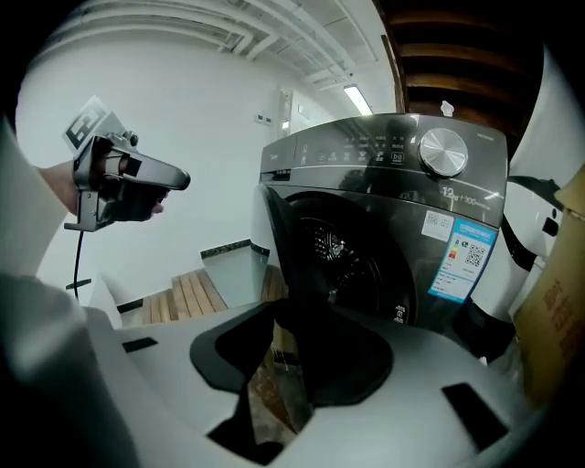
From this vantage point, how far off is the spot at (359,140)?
7.3 in.
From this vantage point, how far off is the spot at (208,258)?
52.9 in.
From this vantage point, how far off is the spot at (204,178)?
43.5 in.
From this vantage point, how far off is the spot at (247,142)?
49.9 in.
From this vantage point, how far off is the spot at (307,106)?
60.0 in.
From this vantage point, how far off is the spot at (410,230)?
6.2 in.
